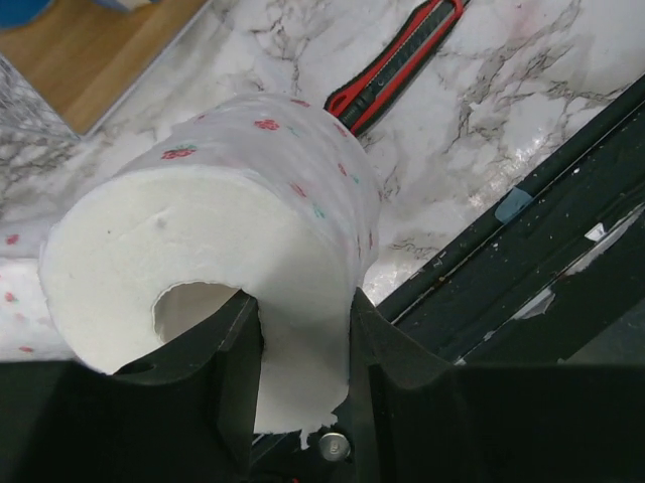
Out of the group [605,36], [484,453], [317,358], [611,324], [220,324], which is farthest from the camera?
[611,324]

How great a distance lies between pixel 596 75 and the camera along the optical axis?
0.312 meters

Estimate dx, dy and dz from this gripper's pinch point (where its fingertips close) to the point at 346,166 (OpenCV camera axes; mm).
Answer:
(15, -51, 12)

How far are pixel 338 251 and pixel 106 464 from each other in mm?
77

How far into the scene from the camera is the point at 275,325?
12.3 centimetres

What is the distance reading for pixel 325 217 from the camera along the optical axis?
0.381 ft

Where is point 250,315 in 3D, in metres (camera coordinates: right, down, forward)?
(-0.021, 0.020, 0.113)

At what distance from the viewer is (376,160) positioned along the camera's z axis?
1.102 ft

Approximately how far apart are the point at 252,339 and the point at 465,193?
0.271m

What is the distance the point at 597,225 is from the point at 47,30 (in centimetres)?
49.0

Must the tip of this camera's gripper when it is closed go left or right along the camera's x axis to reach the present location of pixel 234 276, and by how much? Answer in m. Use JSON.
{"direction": "left", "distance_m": 0.020}

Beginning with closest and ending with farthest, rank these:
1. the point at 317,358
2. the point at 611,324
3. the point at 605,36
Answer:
1. the point at 317,358
2. the point at 605,36
3. the point at 611,324

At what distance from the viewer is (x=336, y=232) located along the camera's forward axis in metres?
0.118

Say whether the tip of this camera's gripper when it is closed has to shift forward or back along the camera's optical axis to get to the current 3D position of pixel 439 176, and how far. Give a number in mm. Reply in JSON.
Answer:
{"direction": "forward", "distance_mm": 185}

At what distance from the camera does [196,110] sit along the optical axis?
1.119ft

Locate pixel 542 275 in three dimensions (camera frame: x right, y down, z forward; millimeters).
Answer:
(188, 25, 339)

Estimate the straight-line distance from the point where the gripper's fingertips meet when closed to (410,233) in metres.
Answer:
0.212

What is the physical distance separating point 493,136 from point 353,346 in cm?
27.4

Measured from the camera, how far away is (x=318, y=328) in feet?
0.399

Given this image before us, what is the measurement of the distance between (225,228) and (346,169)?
0.221 feet

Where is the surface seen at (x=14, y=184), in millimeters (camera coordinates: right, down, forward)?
(-291, -58, 365)

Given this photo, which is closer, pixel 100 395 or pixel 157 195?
pixel 100 395

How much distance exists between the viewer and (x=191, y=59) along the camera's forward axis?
0.335 meters

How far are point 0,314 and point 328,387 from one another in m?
0.263

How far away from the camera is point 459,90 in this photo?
32.2 cm

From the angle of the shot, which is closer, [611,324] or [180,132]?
[180,132]

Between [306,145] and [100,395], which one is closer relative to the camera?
[100,395]
